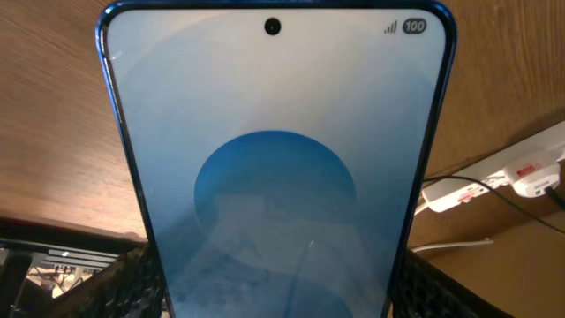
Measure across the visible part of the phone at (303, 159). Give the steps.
Physical span ≈ 7.5 cm
Edges: (127, 159), (426, 159)
Span in the image = 426 − 127 = 299 px
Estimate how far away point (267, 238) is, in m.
0.082
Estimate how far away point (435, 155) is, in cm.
36.2
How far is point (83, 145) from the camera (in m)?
0.254
